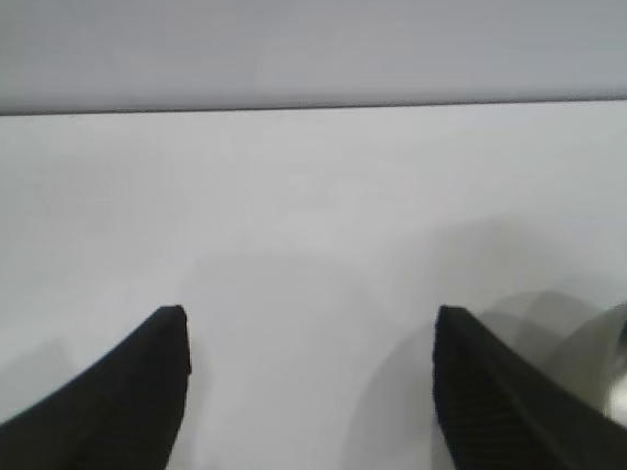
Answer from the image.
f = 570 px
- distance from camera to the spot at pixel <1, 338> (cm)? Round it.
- 23 centimeters from the camera.
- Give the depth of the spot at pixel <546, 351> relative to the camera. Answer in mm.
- The camera is 349 millimeters from the spot at pixel <546, 351>.
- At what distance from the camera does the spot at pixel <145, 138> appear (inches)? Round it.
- Roughly 11 inches.
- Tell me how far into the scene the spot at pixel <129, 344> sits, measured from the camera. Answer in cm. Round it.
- Looks like 10 centimeters.
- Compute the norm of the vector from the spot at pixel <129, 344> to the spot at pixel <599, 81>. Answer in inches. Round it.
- Around 17 inches.
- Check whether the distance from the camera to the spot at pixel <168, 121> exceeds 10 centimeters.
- Yes.
